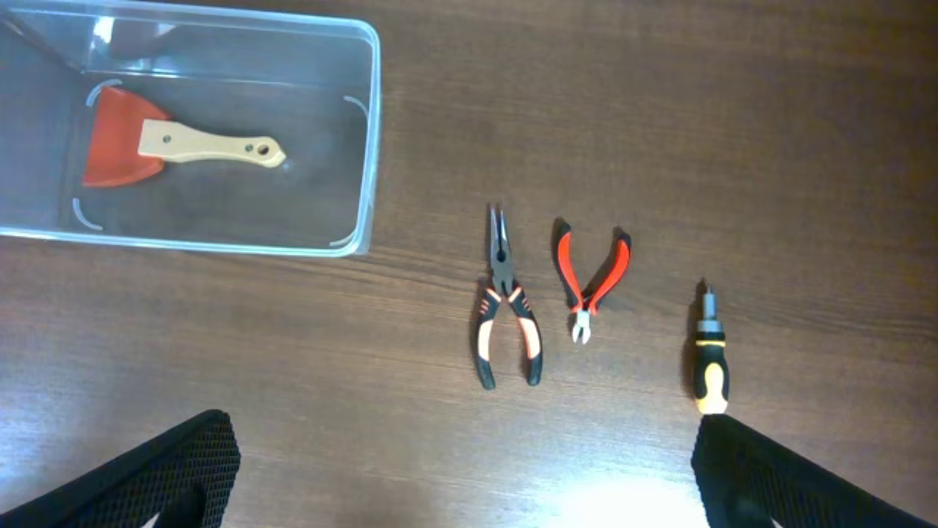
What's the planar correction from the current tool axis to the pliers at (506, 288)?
right by 3.6 centimetres, then down by 13.4 centimetres
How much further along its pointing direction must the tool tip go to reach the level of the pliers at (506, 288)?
32.1 centimetres
